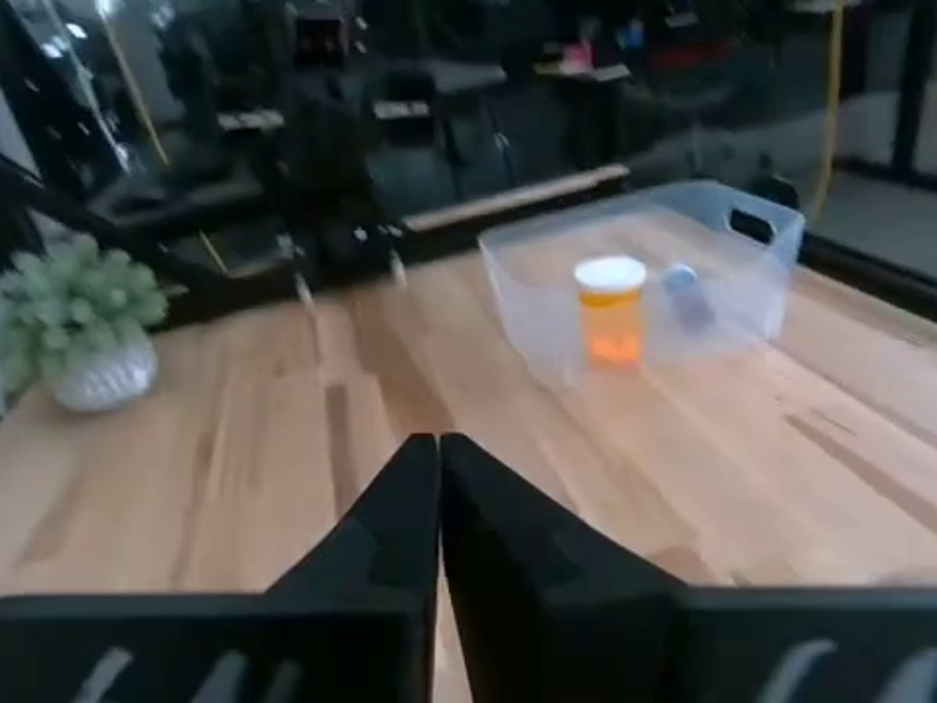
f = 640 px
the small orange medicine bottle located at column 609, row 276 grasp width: 3.8 cm
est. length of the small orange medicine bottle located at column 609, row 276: 7.2 cm
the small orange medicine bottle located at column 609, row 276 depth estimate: 41.6 cm
